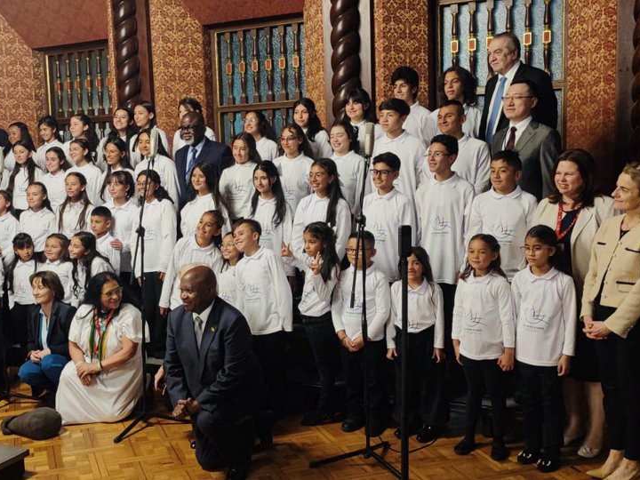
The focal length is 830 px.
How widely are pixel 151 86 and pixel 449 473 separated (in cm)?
525

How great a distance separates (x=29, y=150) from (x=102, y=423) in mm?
2857

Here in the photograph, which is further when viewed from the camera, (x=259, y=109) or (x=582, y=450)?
(x=259, y=109)

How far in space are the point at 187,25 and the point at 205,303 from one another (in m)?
4.60

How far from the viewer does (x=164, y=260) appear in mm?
5687

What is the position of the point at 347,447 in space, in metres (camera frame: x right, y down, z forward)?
(0.14, 1.11, 4.50)

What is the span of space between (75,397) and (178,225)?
1.67 metres

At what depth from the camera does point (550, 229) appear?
4094 millimetres

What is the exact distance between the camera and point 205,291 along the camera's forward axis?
4159 mm

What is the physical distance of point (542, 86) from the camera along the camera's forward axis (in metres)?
4.95

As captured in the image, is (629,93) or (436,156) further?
(629,93)

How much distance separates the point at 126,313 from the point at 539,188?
99.4 inches

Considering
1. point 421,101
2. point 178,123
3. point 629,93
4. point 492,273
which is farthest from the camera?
point 178,123

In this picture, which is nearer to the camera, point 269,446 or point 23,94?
point 269,446

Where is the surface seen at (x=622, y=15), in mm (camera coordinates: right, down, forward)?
(2013, -1502, 5800)

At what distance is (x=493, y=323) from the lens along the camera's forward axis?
4273 mm

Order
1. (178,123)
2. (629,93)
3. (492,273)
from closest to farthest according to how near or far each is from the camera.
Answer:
(492,273), (629,93), (178,123)

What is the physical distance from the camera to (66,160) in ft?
21.7

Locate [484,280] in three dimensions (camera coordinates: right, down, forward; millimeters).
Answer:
(816, 202, 4253)

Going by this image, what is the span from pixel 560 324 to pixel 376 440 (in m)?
1.18

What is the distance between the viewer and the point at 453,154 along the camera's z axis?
4748 millimetres

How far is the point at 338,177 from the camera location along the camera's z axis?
5.18 m

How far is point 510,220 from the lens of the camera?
448 cm
